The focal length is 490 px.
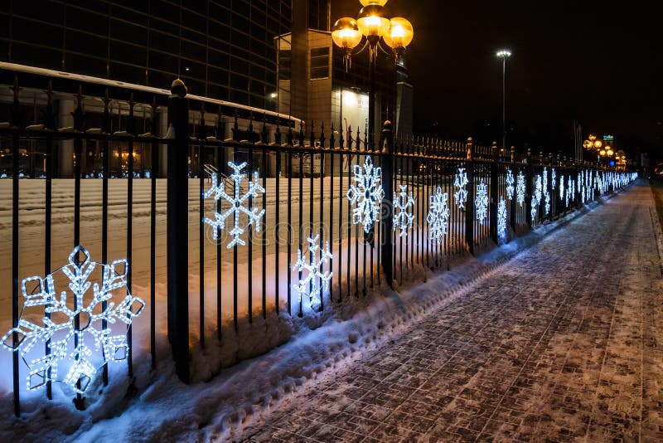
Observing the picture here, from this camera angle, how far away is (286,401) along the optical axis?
3998mm

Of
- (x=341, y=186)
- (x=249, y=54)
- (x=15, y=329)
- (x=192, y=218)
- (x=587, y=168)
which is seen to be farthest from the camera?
(x=249, y=54)

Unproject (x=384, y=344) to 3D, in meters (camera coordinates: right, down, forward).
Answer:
(0.59, 1.35, 5.38)

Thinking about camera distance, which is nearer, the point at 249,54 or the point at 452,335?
the point at 452,335

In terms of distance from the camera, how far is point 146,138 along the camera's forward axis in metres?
3.75

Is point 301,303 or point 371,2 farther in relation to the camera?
point 371,2

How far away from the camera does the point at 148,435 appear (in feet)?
10.8

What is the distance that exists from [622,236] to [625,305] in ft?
31.7

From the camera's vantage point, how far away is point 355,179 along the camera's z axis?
24.3 feet

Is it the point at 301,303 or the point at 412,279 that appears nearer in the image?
the point at 301,303

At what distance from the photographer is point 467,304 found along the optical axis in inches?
284

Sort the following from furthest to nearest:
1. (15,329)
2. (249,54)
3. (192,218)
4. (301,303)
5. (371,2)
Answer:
(249,54) > (192,218) > (371,2) > (301,303) > (15,329)

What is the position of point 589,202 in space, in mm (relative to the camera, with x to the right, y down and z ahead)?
(15806, -1142, 30031)

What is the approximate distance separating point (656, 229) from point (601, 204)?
14649 millimetres

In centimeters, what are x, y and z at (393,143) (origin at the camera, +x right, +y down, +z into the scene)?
(89, -111, 704)

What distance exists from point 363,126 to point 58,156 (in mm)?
33139

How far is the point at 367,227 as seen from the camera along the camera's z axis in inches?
292

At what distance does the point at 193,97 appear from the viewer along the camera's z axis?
32.7 meters

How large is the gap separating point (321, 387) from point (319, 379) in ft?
0.56

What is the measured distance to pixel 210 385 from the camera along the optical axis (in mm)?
3971

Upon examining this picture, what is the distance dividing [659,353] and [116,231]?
11.2m

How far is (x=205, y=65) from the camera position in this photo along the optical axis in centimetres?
3731

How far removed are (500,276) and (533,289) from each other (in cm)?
112
